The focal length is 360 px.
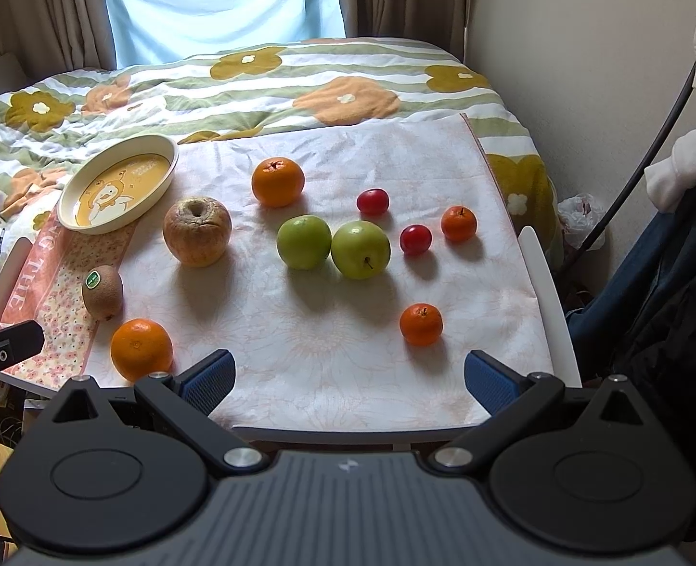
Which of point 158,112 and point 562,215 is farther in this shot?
point 158,112

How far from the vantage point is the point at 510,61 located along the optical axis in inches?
38.89

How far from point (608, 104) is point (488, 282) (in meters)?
0.711

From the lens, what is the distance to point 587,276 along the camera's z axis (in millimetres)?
837

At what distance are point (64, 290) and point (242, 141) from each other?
12.81 inches

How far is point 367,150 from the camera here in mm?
465

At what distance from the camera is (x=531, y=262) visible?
0.334 meters

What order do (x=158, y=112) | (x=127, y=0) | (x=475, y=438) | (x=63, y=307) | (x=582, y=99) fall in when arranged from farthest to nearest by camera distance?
(x=127, y=0) > (x=158, y=112) > (x=582, y=99) > (x=63, y=307) > (x=475, y=438)

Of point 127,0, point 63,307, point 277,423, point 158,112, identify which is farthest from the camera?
point 127,0

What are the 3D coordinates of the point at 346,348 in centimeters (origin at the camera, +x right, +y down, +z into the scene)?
(-0.1, 5.7, 30.6)

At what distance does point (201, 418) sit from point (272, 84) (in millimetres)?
1114

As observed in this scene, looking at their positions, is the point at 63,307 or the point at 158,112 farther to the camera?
the point at 158,112

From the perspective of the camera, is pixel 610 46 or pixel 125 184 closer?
pixel 125 184

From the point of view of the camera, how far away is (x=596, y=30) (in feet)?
1.808

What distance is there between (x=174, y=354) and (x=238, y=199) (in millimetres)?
204

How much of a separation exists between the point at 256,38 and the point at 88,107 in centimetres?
83.4

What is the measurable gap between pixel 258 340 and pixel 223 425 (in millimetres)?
83

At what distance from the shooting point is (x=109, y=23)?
1.075 m

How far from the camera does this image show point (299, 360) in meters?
0.300

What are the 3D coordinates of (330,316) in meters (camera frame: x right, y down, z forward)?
(-0.015, 0.030, 0.324)

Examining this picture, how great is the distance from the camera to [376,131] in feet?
1.612

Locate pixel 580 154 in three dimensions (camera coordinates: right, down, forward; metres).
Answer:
(0.636, -0.345, 0.785)

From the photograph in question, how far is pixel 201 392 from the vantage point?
0.104 meters
